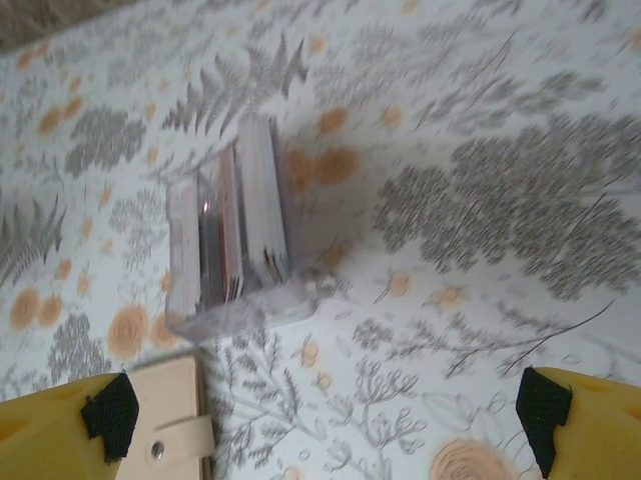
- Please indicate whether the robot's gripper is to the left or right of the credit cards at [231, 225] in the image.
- Right
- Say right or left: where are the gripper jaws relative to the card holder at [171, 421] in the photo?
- Right
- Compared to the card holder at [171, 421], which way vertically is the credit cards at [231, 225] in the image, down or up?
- Up
